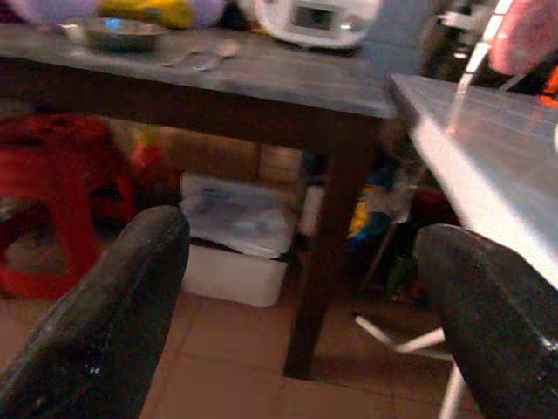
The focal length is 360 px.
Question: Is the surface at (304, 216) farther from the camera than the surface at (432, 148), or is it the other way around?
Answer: The surface at (304, 216).

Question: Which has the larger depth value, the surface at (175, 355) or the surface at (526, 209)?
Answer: The surface at (175, 355).

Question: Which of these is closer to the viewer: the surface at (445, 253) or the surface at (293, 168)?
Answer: The surface at (445, 253).

